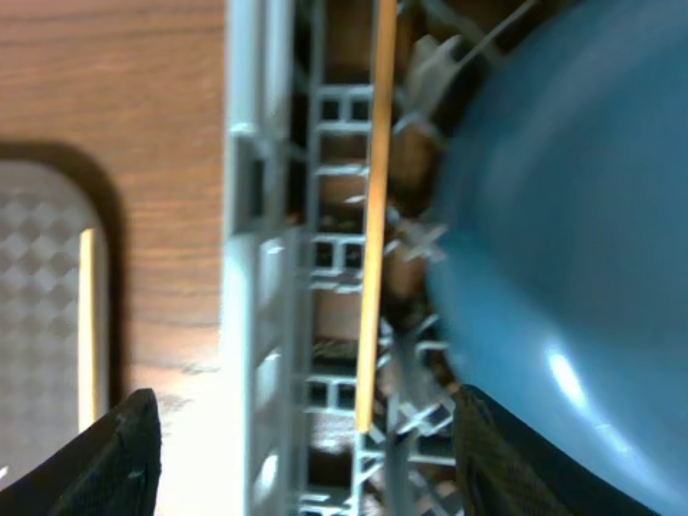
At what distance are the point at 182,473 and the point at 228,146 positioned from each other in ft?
0.657

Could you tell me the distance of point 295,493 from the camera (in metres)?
0.214

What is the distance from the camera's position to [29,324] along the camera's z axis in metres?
0.243

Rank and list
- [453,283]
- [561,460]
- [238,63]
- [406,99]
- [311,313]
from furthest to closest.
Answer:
[311,313] → [406,99] → [453,283] → [238,63] → [561,460]

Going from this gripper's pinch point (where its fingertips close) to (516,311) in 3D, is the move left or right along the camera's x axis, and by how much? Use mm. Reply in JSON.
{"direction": "right", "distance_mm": 57}

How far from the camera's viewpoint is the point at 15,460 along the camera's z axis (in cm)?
25.2

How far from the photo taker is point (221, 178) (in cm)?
23.3

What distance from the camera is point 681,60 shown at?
12.3 cm

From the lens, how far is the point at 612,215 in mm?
129

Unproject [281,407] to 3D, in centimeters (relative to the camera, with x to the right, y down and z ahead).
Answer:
(-2.4, 5.8, 17.9)

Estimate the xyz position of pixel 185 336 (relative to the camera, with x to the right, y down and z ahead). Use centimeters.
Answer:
(-8.4, 4.2, 24.2)

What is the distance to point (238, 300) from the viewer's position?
13.5cm

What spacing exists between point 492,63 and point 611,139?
3.30 inches

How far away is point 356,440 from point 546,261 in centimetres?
13.6

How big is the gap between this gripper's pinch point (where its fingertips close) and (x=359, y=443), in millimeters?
142

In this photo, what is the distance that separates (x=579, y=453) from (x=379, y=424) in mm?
100

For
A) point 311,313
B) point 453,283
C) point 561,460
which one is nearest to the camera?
point 561,460

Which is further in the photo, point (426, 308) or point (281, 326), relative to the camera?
point (426, 308)

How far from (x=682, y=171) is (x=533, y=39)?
62 millimetres

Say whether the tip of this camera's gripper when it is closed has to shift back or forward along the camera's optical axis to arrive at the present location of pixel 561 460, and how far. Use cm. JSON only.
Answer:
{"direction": "back", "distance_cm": 2.9}

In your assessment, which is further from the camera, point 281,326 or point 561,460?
point 281,326

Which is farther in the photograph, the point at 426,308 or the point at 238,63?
the point at 426,308

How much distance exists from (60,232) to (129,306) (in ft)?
0.174

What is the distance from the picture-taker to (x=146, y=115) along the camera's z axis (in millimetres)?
231

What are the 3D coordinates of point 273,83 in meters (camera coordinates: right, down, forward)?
(-0.023, -0.055, 0.146)

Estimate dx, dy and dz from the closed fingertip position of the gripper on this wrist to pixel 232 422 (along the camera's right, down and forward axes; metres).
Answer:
(-0.027, 0.015, 0.044)

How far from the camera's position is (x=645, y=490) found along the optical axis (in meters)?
0.137
